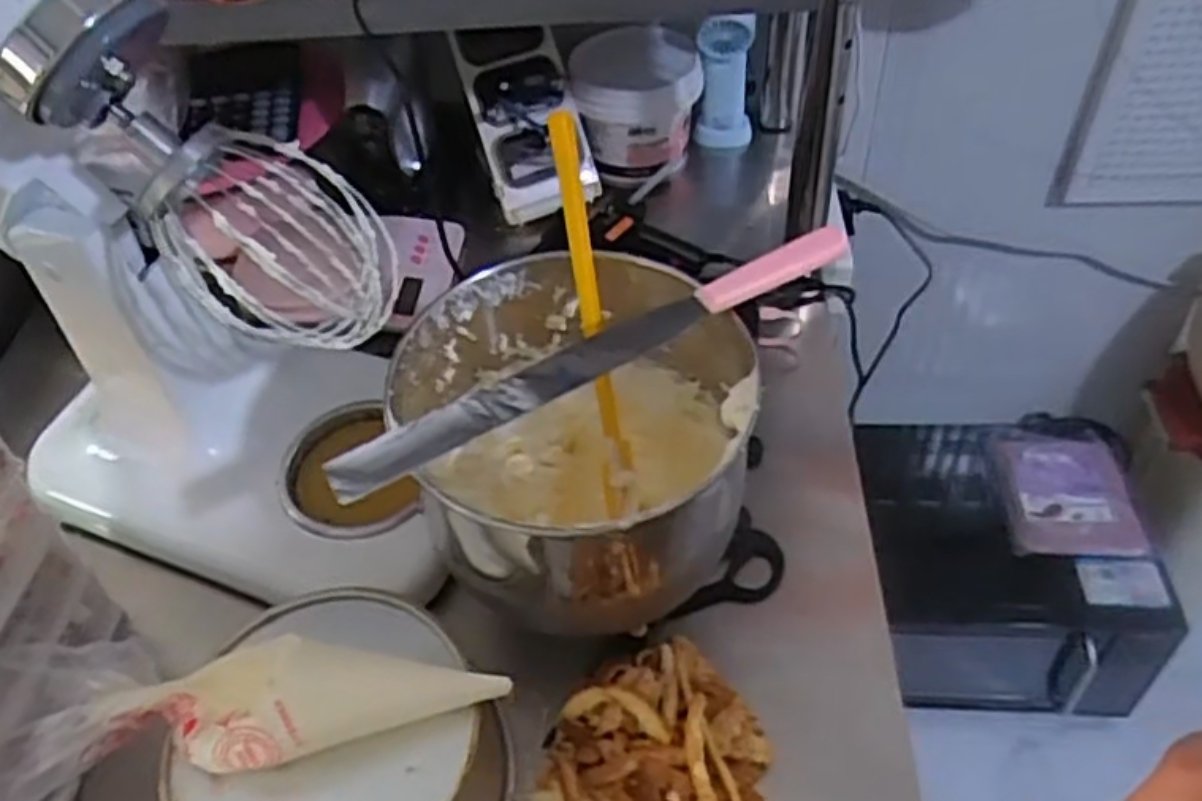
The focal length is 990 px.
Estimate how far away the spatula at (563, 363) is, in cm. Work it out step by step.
Opposite edges: (329, 488), (844, 231)
True size ≈ 34.5 cm
Apparent size = sqrt((844 - 329)^2 + (488 - 231)^2) = 576 px
Depth = focal length * true size / apparent size = 990 * 34.5 / 576 = 59.3 cm
